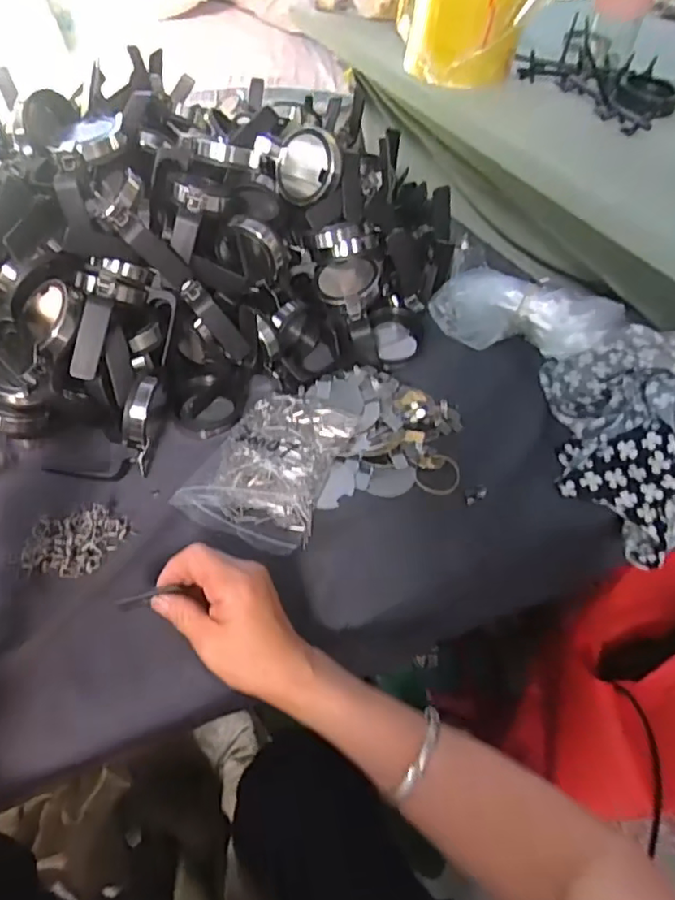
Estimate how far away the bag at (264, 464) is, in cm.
53.5
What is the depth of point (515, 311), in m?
0.61
